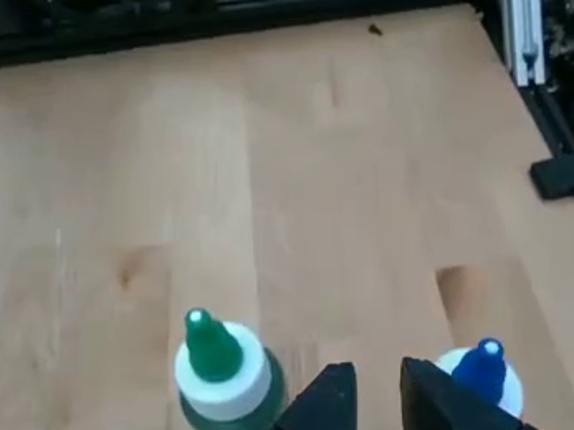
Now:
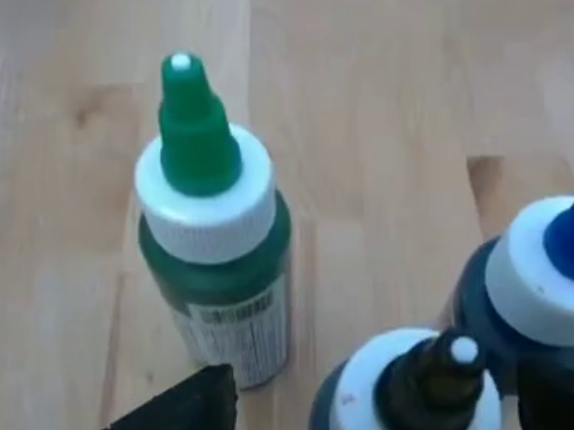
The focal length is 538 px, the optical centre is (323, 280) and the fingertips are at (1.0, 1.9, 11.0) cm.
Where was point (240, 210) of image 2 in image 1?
[246, 386]
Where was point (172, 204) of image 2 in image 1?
[201, 390]
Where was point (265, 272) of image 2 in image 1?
[269, 415]
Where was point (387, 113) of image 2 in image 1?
[366, 241]
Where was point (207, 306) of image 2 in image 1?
out of view
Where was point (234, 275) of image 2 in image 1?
[247, 424]
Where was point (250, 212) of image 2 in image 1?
[252, 386]
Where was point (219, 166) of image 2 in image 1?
[228, 364]
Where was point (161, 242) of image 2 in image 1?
[197, 410]
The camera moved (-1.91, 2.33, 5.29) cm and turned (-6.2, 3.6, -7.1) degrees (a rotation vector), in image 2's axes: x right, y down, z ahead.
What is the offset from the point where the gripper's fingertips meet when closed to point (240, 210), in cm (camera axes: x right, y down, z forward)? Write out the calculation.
In image 1: (246, 386)
Lens distortion: small
With the camera's turn undone = (246, 386) rotated by (6.2, -3.6, 7.1) degrees = (204, 315)
Shift in y = 315 − 210 = 105 px
Pixels from centre = 315 − 280 = 35 px
Depth = (focal length × move down − pixels from centre × move ahead) / shift = (538 × 2.33 − 35 × 5.29) / 105 = (1253.54 − 185.15) / 105 = 1068.39 / 105 = 10.2 cm
Right of the camera = (x − centre x) × depth / focal length = (240 − 323) × 10.2 / 538 = -1.6 cm
Down from the camera = (y − centre y) × depth / focal length = (210 − 280) × 10.2 / 538 = -1.3 cm
Offset = (right, down, depth) − fingertips = (-1.6, -1.3, 10.2) − (1.0, 1.9, 11.0) = (-2.6, -3.2, -0.8) cm
Between the fingers? no
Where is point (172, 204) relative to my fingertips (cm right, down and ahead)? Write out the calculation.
In image 1: (201, 390)
Lens distortion: small
With the camera's turn undone = (201, 390) rotated by (6.2, -3.6, 7.1) degrees = (158, 314)
Shift in y = 314 − 204 = 110 px
Pixels from centre = 314 − 280 = 34 px
Depth = (focal length × move down − pixels from centre × move ahead) / shift = (538 × 2.33 − 34 × 5.29) / 110 = (1253.54 − 179.86) / 110 = 1073.68 / 110 = 9.8 cm
Right of the camera = (x − centre x) × depth / focal length = (172 − 323) × 9.8 / 538 = -2.8 cm
Down from the camera = (y − centre y) × depth / focal length = (204 − 280) × 9.8 / 538 = -1.4 cm
Offset = (right, down, depth) − fingertips = (-2.8, -1.4, 9.8) − (1.0, 1.9, 11.0) = (-3.8, -3.3, -1.2) cm
Between the fingers? no
